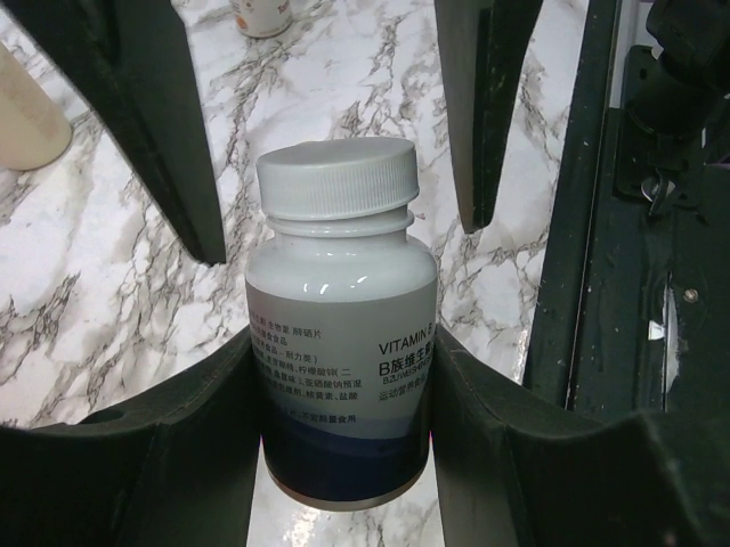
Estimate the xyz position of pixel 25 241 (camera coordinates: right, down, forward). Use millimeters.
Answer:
(-311, -34, 401)

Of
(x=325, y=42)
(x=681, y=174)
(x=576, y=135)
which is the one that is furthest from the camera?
(x=325, y=42)

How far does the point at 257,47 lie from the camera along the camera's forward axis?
504 millimetres

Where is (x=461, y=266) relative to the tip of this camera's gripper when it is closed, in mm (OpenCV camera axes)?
(84, -29, 221)

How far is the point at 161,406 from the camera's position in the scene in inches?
3.21

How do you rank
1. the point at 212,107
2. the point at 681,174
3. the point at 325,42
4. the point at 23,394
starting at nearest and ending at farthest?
the point at 23,394 < the point at 681,174 < the point at 212,107 < the point at 325,42

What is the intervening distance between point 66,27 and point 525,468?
93mm

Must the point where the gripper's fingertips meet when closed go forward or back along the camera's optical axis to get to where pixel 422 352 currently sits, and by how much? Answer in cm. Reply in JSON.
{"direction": "back", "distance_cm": 3.8}

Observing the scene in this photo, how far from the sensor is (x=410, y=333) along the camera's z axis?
0.343 ft

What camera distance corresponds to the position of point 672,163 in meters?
0.396

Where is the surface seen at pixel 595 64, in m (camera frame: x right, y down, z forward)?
(0.243, -0.228, 0.470)

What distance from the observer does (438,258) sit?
1.229 ft

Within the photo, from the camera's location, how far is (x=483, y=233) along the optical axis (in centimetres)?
38.3

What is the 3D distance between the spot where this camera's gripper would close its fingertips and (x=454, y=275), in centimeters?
23.2

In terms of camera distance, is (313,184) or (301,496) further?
(301,496)

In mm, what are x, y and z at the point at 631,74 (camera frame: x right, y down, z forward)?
(266, -206, 446)

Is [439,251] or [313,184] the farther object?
[439,251]

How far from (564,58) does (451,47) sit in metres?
0.461

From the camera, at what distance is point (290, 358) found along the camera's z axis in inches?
4.04

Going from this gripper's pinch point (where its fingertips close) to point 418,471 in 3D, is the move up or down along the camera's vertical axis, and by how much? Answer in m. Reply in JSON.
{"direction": "down", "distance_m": 0.034}

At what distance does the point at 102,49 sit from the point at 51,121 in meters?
0.452

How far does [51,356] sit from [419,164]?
1.150ft

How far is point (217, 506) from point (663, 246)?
15.65 inches

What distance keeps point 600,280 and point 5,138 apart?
1.752 ft

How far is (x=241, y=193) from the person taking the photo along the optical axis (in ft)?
1.357

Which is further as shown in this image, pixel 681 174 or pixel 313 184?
pixel 681 174

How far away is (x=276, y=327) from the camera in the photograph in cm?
10.2
